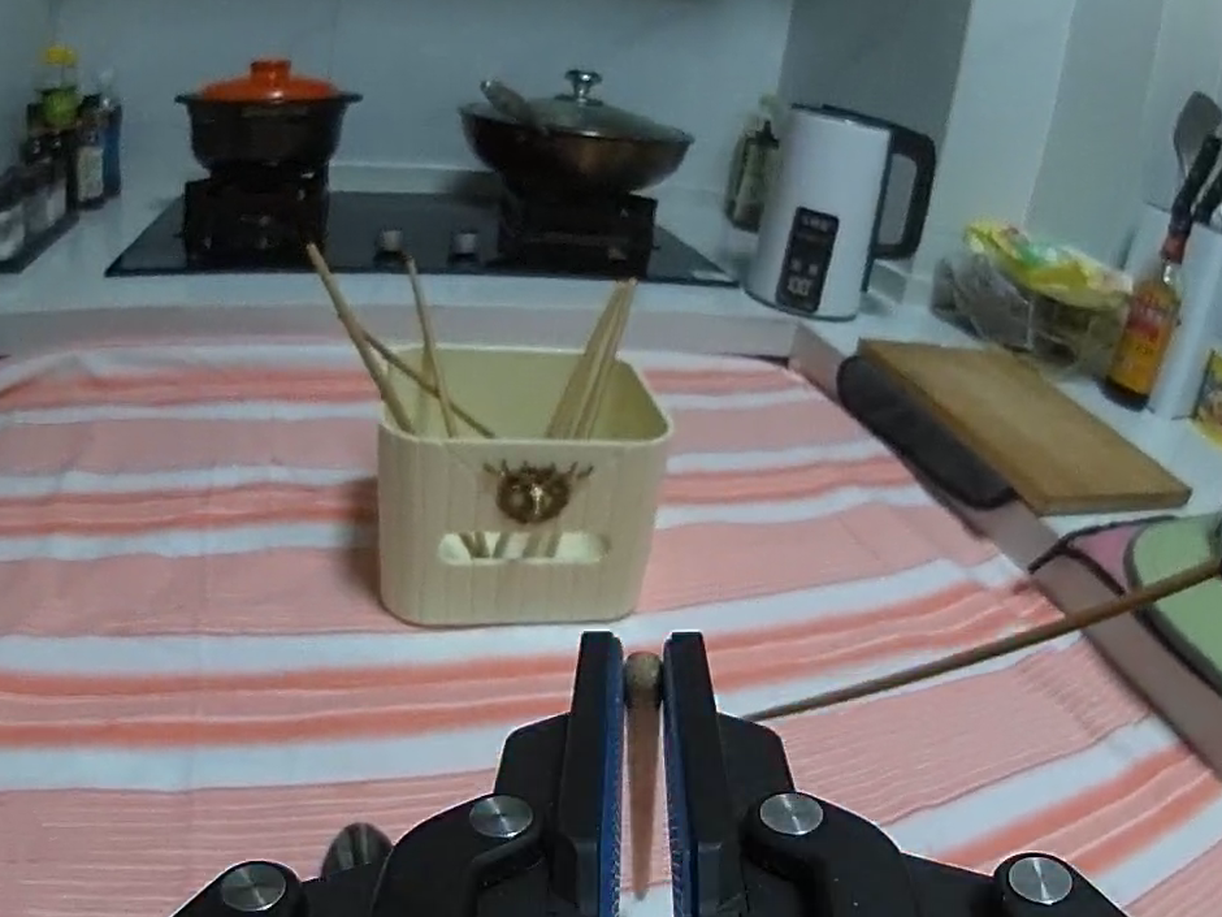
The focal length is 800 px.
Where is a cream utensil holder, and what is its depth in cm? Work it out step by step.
Pixel: (564, 515)
Edges: (378, 487), (659, 487)
Size in pixels = 659 - 378 = 281 px
True size ≈ 15.3 cm
Depth = focal length * true size / size in pixels = 800 * 15.3 / 281 = 43.6 cm
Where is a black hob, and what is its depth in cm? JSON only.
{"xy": [219, 228], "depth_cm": 85.3}
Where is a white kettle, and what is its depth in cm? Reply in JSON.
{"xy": [839, 211], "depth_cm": 85.4}
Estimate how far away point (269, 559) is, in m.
0.470
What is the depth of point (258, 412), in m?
0.627
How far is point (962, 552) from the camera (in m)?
0.595
